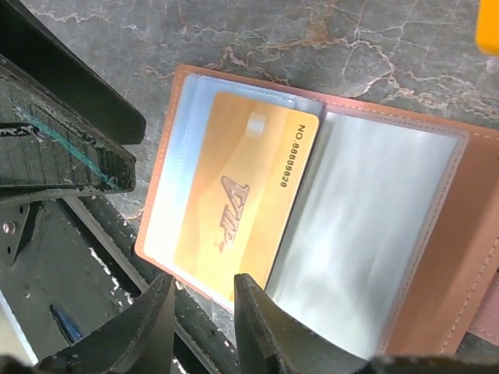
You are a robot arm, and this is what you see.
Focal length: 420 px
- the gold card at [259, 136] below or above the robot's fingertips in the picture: above
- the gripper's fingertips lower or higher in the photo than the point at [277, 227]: lower
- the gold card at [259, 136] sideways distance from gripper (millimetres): 23 right
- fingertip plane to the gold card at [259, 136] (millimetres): 59
